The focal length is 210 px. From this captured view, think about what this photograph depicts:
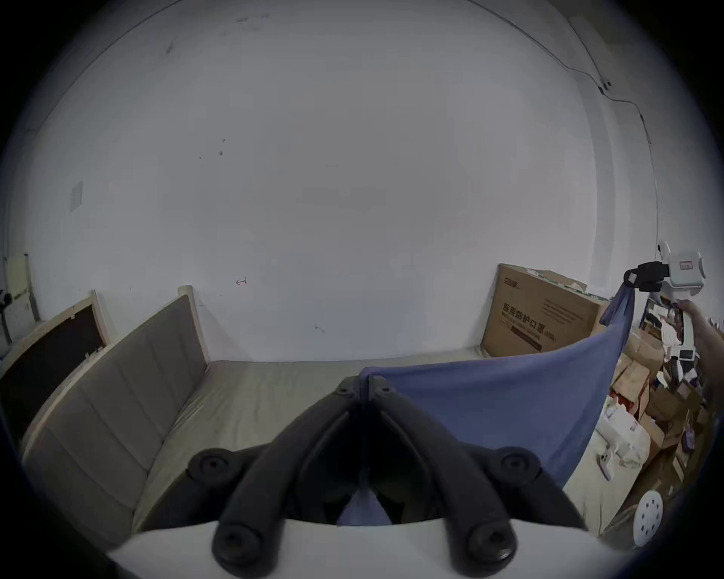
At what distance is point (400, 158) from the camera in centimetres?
75.7

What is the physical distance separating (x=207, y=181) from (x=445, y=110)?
42.27 inches

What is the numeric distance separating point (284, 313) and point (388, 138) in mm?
853

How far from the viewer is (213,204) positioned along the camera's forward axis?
2.256 ft

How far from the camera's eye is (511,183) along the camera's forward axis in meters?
0.850

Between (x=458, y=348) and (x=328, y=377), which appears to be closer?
(x=328, y=377)

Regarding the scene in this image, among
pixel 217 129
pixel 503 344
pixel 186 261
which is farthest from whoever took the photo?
pixel 503 344

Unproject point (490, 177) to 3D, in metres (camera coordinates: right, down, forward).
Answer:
(0.624, -0.549, 0.830)

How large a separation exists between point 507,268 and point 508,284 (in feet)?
0.278

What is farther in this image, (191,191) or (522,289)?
(522,289)

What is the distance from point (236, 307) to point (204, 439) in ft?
1.836

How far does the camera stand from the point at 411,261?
905 millimetres

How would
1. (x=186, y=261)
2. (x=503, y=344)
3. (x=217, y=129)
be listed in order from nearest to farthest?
(x=217, y=129)
(x=186, y=261)
(x=503, y=344)

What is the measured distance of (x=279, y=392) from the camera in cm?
74.5

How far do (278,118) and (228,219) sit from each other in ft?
1.487

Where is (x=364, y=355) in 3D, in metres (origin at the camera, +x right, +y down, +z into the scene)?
(0.012, 0.313, 1.007)

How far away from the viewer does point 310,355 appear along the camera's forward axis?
96.2 centimetres

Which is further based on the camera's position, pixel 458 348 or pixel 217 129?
pixel 458 348

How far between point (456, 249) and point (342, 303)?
577 mm

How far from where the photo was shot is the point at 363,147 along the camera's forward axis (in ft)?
2.372

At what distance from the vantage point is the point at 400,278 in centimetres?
91.9

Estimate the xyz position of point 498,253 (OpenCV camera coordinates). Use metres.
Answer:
(0.708, -0.195, 0.967)

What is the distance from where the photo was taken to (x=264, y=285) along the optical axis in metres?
0.829
